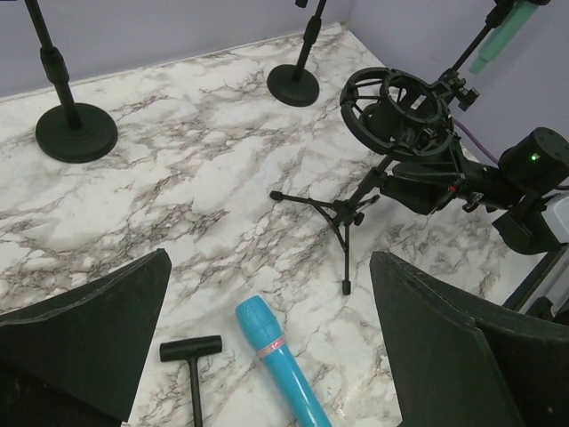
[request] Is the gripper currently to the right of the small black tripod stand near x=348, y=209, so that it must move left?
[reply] no
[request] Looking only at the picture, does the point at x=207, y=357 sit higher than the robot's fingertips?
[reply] no
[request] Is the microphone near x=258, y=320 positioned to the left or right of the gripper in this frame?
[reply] left
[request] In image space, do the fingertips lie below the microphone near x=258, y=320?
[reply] no
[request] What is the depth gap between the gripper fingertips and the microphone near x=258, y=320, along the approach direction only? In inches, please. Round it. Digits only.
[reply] 4
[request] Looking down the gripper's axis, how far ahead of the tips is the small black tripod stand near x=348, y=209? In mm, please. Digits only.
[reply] 257
